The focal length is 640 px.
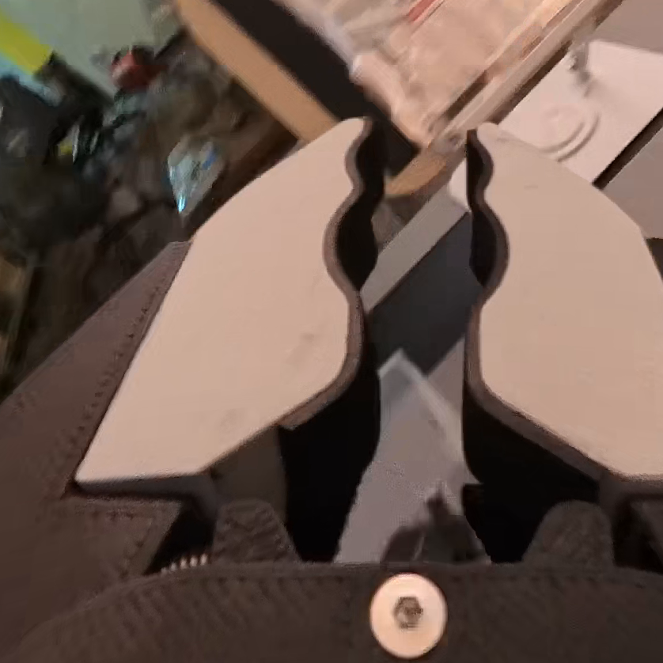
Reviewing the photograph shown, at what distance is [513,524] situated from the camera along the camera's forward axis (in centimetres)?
40.4

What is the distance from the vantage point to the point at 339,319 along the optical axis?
84 millimetres

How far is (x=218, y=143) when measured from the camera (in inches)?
127.20

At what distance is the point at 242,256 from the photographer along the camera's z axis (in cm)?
9.4

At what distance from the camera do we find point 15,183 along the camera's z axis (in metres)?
3.340

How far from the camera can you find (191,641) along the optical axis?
0.058m

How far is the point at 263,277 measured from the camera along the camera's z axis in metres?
0.091

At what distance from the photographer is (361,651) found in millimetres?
56
